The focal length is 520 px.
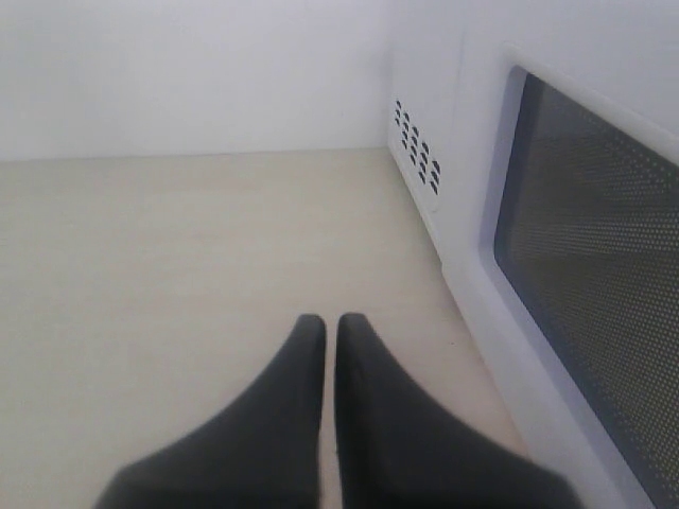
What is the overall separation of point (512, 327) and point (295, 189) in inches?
13.10

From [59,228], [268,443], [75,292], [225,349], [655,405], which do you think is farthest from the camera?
[59,228]

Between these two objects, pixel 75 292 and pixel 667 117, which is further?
pixel 75 292

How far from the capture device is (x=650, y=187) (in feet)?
0.67

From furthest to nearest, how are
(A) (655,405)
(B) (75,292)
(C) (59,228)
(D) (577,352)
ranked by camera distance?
(C) (59,228) > (B) (75,292) > (D) (577,352) > (A) (655,405)

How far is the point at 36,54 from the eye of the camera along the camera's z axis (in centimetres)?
57.9

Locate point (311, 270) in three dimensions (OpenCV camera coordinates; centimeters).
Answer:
(-2.3, 3.6, 46.4)

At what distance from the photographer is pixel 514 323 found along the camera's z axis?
319 millimetres

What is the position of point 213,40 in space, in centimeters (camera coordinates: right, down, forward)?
(-13.9, -21.4, 59.0)

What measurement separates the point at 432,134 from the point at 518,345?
21.5 centimetres

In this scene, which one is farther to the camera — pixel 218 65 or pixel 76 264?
pixel 218 65

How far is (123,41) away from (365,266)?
0.37 m

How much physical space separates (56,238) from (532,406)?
0.45m

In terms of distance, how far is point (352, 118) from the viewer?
26.05 inches

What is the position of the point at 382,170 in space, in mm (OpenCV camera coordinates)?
(55, -74, 635)

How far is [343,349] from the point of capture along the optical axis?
0.330 feet

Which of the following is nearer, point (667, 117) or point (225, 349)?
point (667, 117)

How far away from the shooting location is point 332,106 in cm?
64.9

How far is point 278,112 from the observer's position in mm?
646

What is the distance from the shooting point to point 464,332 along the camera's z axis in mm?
396

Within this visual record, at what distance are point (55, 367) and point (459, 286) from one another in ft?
0.99

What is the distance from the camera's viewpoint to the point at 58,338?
39.6cm

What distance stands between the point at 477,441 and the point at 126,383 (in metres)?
0.34
